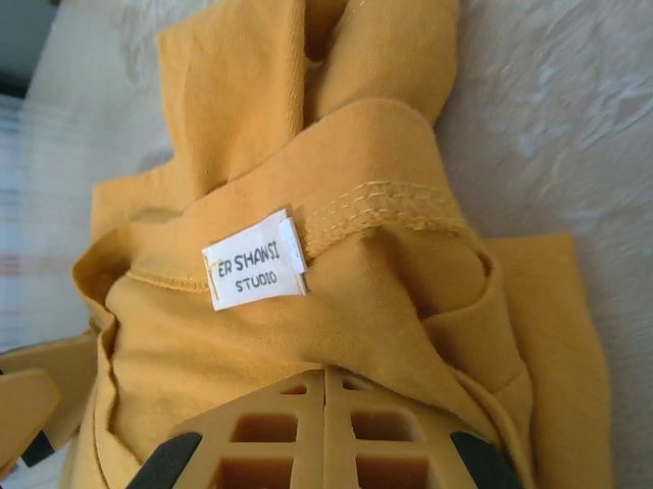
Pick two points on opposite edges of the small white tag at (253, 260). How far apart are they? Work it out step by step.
True size ≈ 1.7 cm
Edges: (247, 229), (261, 300)
Apparent size = √((261 − 247)² + (300 − 229)²) = 72 px
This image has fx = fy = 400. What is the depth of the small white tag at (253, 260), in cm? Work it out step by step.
Distance = focal length × true size ÷ apparent size = 400 × 1.7 ÷ 72 = 9.4 cm
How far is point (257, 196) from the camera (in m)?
0.09
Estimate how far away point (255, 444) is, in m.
0.06
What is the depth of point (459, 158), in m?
0.09
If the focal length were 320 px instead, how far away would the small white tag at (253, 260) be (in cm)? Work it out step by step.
Distance = focal length × true size ÷ apparent size = 320 × 1.7 ÷ 72 = 7.6 cm
